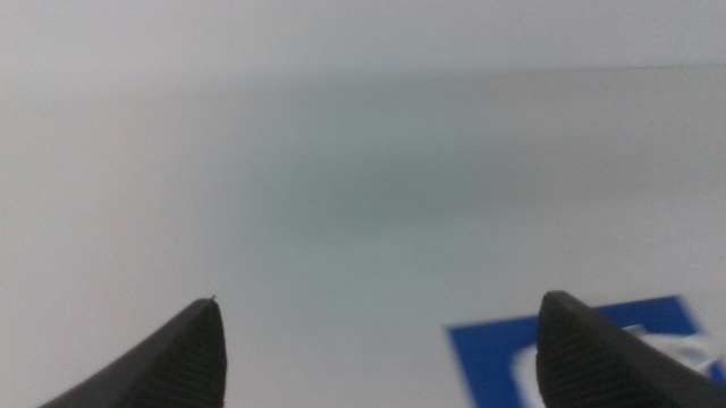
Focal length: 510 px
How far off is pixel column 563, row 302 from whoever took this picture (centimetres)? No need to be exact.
Roughly 11cm
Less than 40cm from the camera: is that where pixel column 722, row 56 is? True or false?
False
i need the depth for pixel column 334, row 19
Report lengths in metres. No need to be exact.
Roughly 0.51m
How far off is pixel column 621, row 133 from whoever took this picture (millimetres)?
Roughly 600mm
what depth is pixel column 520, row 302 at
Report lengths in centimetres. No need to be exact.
Roughly 45cm
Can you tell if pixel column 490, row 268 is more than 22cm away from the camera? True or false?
True
